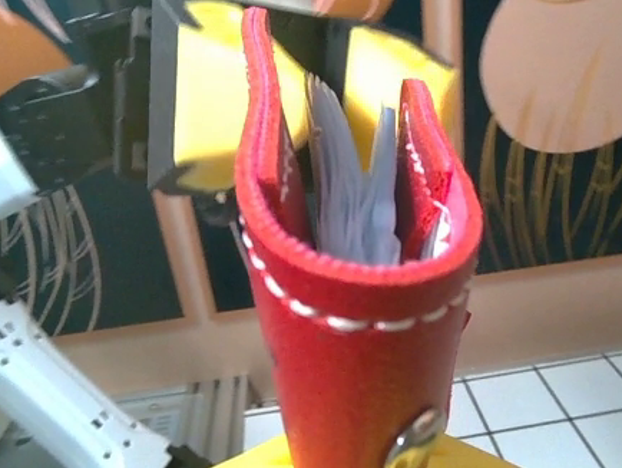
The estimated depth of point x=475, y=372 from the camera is 30 in.
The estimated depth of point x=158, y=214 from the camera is 28 in.
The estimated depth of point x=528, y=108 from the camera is 28 in.
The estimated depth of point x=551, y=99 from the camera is 27 in.
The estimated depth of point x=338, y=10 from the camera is 25 in.
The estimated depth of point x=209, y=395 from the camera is 32 in.
